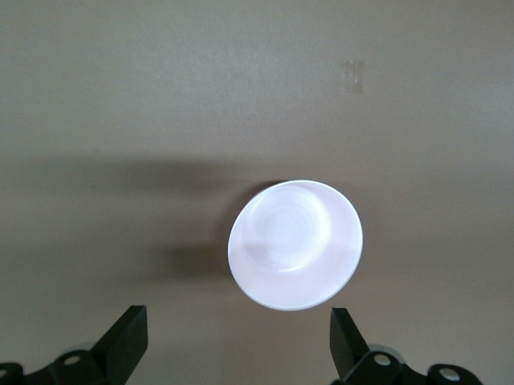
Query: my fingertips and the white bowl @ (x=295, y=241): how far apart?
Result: 6.3 in.
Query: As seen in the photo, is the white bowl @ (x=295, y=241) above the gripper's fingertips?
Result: Yes.
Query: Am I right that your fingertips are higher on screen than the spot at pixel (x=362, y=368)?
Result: Yes.
